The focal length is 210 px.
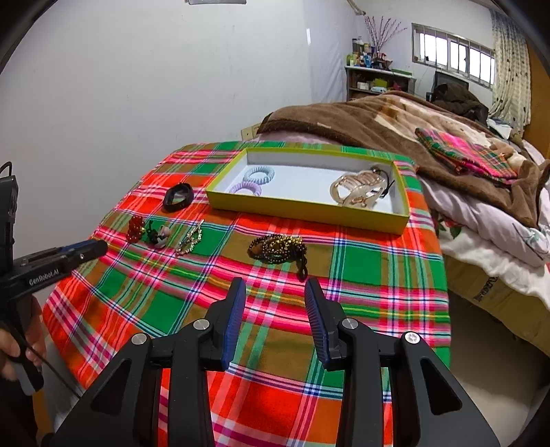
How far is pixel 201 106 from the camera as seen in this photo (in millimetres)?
933

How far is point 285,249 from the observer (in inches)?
9.35

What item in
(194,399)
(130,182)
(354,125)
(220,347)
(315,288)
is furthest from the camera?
(130,182)

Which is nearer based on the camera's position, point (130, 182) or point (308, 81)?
point (130, 182)

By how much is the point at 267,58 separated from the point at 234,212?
133.6 cm

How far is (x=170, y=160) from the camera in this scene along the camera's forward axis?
0.480 m

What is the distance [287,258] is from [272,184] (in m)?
0.150

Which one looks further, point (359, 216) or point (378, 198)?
point (378, 198)

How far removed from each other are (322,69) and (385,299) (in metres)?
2.022

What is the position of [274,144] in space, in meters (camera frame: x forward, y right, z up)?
(0.466, 0.002, 0.201)

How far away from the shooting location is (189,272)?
0.769 ft

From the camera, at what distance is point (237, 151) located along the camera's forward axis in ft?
1.528

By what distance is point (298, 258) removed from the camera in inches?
9.20

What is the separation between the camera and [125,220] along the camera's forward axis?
0.324 meters

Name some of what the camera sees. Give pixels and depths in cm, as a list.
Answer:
- cloth (378, 275): 20.3 cm

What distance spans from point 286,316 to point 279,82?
152.9 cm

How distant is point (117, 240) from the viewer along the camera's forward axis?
29.1cm

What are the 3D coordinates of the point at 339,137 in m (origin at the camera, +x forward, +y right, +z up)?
(0.479, 0.166, 0.238)
